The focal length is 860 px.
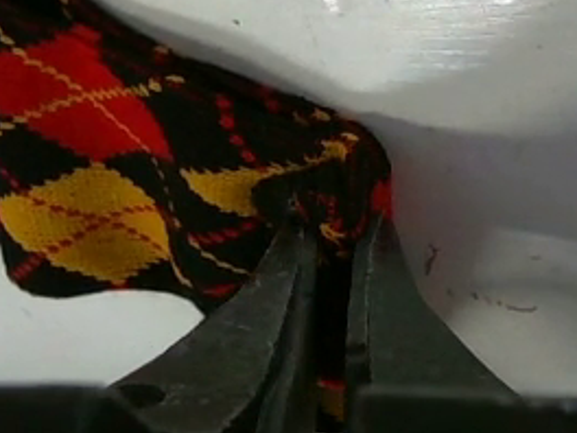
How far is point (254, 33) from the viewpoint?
0.155 metres

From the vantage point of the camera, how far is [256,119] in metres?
0.157

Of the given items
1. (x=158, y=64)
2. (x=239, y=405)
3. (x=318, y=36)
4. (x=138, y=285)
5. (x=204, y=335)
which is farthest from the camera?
(x=138, y=285)

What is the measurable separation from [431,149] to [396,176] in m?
0.012

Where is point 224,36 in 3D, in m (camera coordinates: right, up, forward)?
(-0.012, 0.034, 0.160)

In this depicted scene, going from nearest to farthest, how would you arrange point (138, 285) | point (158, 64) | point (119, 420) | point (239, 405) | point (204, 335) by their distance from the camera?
point (119, 420) < point (239, 405) < point (204, 335) < point (158, 64) < point (138, 285)

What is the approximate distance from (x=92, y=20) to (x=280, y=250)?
0.252 feet

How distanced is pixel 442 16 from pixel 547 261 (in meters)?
0.048

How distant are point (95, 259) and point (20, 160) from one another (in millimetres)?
29

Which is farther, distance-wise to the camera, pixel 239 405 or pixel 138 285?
pixel 138 285

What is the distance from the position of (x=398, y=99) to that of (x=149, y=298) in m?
0.130

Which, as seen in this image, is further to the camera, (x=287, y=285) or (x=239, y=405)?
(x=287, y=285)

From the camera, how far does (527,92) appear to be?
0.126m

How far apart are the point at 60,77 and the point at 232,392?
0.118 meters

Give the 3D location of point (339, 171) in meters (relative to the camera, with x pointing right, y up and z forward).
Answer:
(0.009, 0.008, 0.147)

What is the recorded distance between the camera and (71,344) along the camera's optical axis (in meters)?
0.316

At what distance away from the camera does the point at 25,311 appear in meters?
0.325

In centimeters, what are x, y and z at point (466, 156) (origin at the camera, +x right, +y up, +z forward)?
(3.0, 1.0, 14.2)

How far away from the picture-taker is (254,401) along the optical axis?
2.98 inches

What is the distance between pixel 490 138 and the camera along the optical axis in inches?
5.35

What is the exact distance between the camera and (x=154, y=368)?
0.085m

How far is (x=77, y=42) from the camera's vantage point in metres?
0.172
